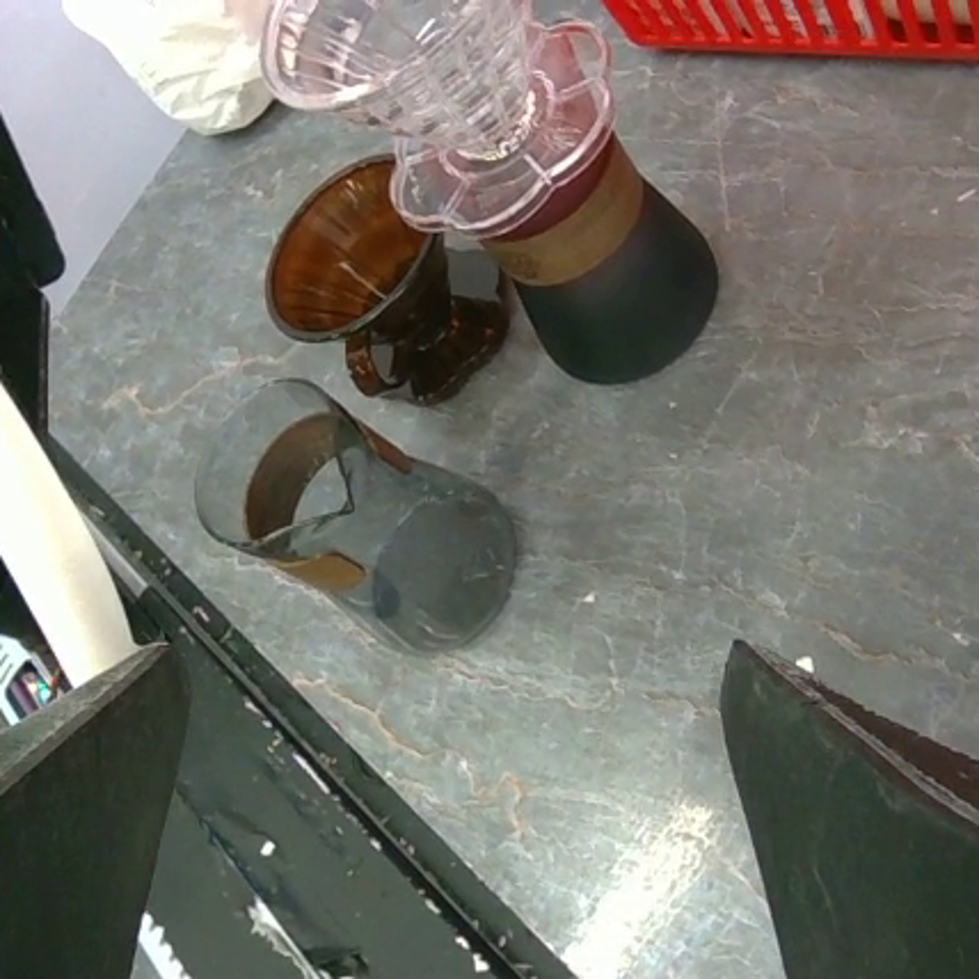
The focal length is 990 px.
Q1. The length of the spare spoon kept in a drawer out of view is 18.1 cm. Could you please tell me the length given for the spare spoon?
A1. The spare spoon's length is given as 18.1 cm.

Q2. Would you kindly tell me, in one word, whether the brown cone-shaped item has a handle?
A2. Yes

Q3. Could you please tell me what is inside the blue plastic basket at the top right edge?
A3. The plastic basket at the top right edge is actually red rather than blue, and its contents are only partly visible.

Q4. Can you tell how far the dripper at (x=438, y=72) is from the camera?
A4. 12.0 inches

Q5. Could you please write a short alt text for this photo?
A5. Coffee drippers and glass vessels sit on a grey, marble-patterned surface beneath a robot gripper.

